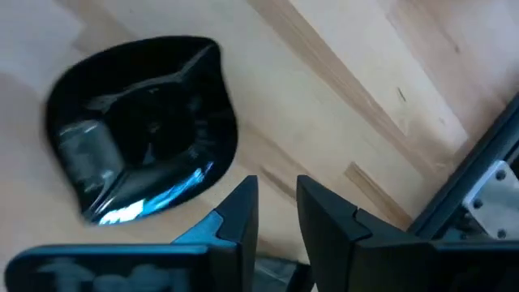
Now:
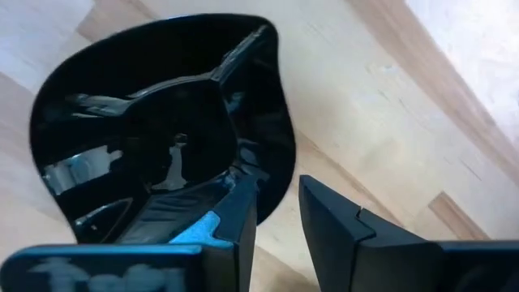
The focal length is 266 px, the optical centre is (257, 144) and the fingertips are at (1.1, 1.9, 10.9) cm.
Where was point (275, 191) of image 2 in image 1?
[223, 162]
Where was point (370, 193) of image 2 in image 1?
[299, 164]
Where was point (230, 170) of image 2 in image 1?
[191, 147]
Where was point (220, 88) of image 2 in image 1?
[182, 88]
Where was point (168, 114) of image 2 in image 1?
[143, 105]
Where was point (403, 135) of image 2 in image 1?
[319, 120]
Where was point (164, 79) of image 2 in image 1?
[140, 80]
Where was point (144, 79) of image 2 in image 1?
[126, 80]
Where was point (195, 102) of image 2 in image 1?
[163, 95]
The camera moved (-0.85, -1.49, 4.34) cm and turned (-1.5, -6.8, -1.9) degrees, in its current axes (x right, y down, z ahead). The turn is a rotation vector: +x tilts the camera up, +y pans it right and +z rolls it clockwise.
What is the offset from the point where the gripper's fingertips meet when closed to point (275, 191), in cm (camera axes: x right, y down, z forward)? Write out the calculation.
In image 1: (223, 162)
Lens distortion: small
Corrected for the turn = (223, 162) rotated by (1.5, 6.8, 1.9) degrees = (254, 154)
Disparity in y = 154 - 191 = -37 px
Pixels from centre = 154 - 144 = 10 px
Depth = (focal length × move down - pixels from centre × move ahead) / disparity = (266 × (-1.49) - 10 × 4.34) / (-37) = (-396.34 - 43.4) / (-37) = -439.74 / (-37) = 11.9 cm
Right of the camera = (x - centre x) × depth / focal length = (275 - 257) × 11.9 / 266 = 0.8 cm
Down from the camera = (y - centre y) × depth / focal length = (191 - 144) × 11.9 / 266 = 2.1 cm
Offset = (right, down, depth) - fingertips = (0.8, 2.1, 11.9) - (1.1, 1.9, 10.9) = (-0.3, 0.2, 1.0) cm
If I closed now, would that point be between the fingertips? maybe
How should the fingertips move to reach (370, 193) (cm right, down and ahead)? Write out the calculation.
In image 1: (299, 164)
Lens distortion: small
Corrected for the turn = (299, 164) rotated by (1.5, 6.8, 1.9) degrees = (331, 159)
Disparity in x = 331 - 370 = -39 px
Pixels from centre = 331 - 257 = 74 px
Depth = (focal length × move right - pixels from centre × move ahead) / disparity = (266 × (-0.85) - 74 × 4.34) / (-39) = (-226.1 - 321.16) / (-39) = -547.26 / (-39) = 14.0 cm
Right of the camera = (x - centre x) × depth / focal length = (370 - 257) × 14.0 / 266 = 5.9 cm
Down from the camera = (y - centre y) × depth / focal length = (193 - 144) × 14.0 / 266 = 2.6 cm
Offset = (right, down, depth) - fingertips = (5.9, 2.6, 14.0) - (1.1, 1.9, 10.9) = (4.8, 0.7, 3.1) cm
If I closed now, would that point be between the fingertips? no
